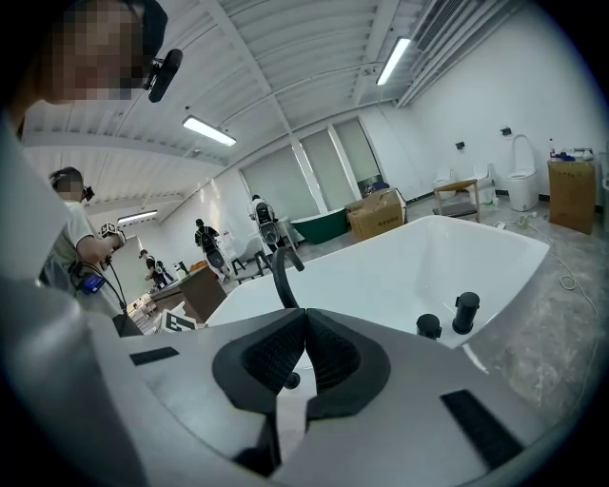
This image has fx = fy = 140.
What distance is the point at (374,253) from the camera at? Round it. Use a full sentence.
The point at (374,253) lies at roughly 3 ft from the camera.
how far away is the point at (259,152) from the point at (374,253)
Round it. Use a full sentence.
Going straight from the point at (374,253) to the point at (259,152) covers 13 ft.
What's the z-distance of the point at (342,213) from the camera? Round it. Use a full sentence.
The camera's distance to the point at (342,213) comes out to 10 ft.
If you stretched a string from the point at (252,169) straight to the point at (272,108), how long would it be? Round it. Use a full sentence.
In the real scene, the point at (252,169) and the point at (272,108) are separated by 6 ft, point to point.
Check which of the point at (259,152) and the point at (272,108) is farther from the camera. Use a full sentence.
When the point at (259,152) and the point at (272,108) are compared by camera distance, the farther is the point at (259,152).
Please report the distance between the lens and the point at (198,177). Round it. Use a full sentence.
Measured from the camera, the point at (198,177) is 12 ft away.
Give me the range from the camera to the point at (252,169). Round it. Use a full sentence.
The camera is separated from the point at (252,169) by 13 ft.
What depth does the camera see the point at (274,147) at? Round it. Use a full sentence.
The depth of the point at (274,147) is 12 ft.
